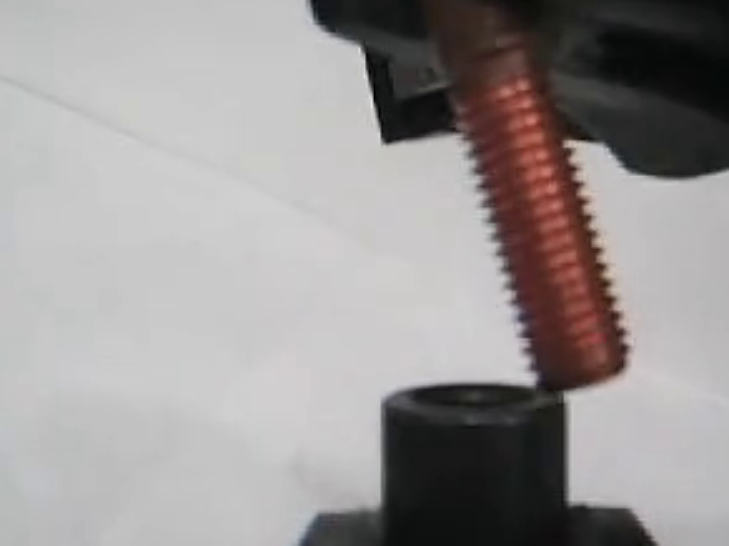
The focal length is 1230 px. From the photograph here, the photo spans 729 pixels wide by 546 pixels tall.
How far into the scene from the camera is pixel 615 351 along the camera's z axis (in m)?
0.127

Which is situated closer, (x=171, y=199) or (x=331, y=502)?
(x=331, y=502)

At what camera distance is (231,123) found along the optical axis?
0.677 metres

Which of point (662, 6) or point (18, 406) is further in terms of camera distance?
point (18, 406)

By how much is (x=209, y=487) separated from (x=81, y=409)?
0.209 feet

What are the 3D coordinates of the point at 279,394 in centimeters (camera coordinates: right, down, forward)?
(-3.8, 5.5, 56.8)

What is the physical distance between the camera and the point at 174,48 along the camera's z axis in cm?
66.8

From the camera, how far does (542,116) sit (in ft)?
0.427

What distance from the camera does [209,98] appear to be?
675mm

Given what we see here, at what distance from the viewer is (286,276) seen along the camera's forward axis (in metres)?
0.648

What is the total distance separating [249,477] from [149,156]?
0.251 metres

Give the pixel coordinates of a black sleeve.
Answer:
[474,537]

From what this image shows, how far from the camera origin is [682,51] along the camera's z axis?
0.495 feet

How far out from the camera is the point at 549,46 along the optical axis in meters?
0.140

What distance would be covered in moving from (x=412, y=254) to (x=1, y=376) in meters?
0.239

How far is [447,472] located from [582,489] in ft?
1.588

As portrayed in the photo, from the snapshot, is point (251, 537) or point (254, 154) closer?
point (251, 537)

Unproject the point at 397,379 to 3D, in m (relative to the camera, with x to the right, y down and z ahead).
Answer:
(0.016, 0.052, 0.603)
